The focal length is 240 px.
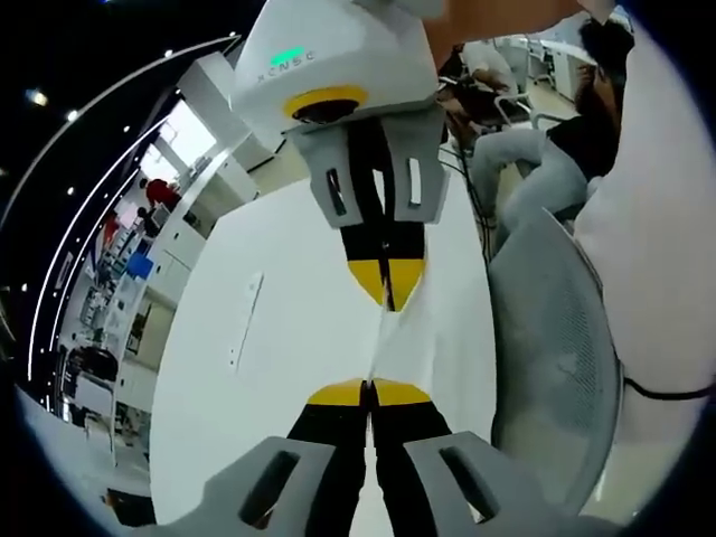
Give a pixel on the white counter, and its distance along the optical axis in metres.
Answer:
(280,336), 0.504 metres

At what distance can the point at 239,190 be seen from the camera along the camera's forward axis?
2687 millimetres

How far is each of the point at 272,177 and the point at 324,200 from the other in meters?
3.539

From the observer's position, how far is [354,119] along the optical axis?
0.336ft

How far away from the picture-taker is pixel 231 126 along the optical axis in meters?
3.089

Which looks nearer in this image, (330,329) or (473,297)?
(473,297)

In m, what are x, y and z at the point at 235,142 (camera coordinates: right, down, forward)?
(-2.070, -2.014, 2.998)

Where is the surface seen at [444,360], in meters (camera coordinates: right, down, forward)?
(0.127, 0.147, 0.342)

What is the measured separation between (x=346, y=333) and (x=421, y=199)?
0.367 meters

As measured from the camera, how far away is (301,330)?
1.601 feet

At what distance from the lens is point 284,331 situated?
506mm

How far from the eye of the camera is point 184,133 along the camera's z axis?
3.423m

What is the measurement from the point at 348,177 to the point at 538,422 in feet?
1.176

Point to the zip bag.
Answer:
(386, 336)

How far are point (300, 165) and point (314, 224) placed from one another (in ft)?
8.804

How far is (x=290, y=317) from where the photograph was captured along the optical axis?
0.522 m

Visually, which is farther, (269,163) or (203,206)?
(269,163)

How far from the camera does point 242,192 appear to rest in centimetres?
272.5

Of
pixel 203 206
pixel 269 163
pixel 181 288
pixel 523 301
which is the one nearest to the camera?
pixel 523 301
